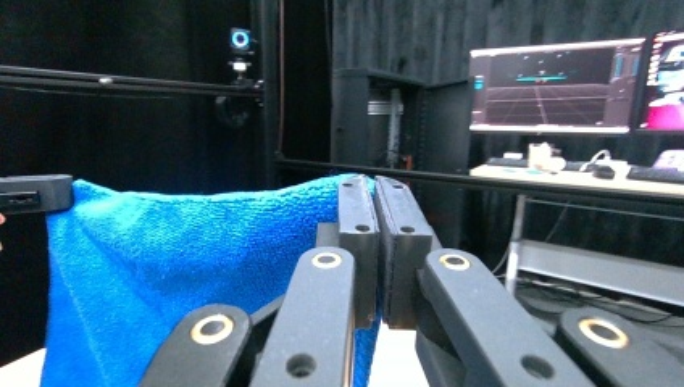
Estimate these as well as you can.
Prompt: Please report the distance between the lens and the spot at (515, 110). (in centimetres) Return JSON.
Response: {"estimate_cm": 150.5}

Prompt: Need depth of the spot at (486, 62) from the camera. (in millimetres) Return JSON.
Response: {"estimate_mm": 1525}

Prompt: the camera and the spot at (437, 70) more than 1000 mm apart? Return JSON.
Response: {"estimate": true}

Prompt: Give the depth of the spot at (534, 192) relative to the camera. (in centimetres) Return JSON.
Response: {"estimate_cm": 106.1}

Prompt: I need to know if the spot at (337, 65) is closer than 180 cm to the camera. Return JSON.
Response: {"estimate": false}

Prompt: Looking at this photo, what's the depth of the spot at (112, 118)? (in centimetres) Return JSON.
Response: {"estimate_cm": 120.4}

